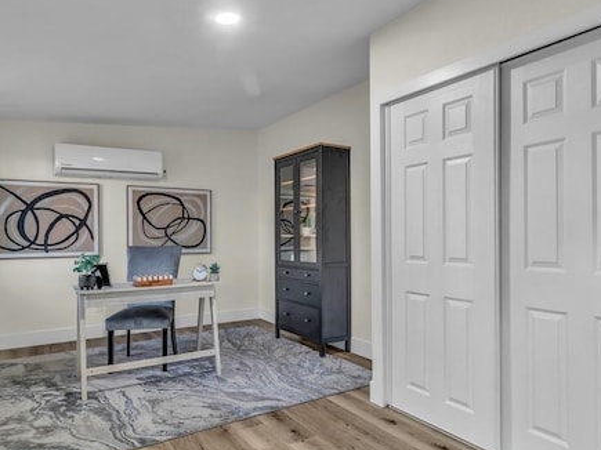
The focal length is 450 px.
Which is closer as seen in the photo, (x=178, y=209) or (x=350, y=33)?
(x=350, y=33)

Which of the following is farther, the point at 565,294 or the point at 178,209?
the point at 178,209

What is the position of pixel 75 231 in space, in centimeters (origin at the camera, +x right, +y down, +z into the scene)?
(-251, 8, 498)

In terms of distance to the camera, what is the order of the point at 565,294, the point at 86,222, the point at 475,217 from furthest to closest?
1. the point at 86,222
2. the point at 475,217
3. the point at 565,294

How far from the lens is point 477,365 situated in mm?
2296

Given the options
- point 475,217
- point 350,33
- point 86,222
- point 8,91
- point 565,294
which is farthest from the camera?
point 86,222

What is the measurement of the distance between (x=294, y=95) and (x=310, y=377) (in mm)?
2638

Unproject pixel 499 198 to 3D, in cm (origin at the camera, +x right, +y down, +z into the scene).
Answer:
(99, -13, 226)

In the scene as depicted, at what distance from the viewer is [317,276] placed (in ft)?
13.7

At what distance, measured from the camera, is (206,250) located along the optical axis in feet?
18.7

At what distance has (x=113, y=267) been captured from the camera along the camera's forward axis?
17.0 feet

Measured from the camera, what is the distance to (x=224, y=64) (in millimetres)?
3497

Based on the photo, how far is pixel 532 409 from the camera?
2.08 meters

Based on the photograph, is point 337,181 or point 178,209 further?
point 178,209

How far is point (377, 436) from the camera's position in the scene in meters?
2.47

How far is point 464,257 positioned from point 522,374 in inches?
25.4

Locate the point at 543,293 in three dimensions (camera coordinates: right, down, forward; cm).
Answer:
(112, 32, 206)

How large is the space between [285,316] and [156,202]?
7.01 ft

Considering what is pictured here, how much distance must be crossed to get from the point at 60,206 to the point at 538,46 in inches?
186

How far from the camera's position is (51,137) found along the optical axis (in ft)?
16.3

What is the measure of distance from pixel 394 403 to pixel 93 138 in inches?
171

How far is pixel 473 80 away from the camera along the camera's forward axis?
238 cm

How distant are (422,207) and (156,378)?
96.9 inches
